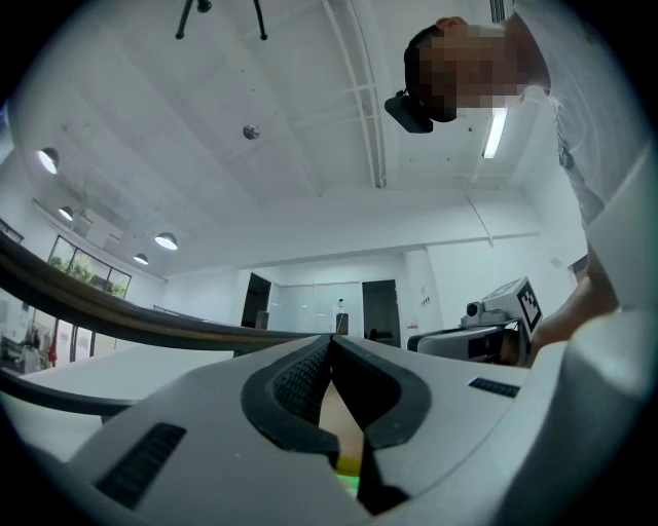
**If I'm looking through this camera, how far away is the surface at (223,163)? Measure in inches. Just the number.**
100.0

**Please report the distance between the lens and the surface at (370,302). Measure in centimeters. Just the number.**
447.9

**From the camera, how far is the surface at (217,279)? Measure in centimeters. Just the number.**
369.0

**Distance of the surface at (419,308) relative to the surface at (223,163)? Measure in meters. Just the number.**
5.155

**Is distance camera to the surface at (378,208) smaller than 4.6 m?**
Yep.

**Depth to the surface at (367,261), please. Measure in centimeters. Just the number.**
467.7

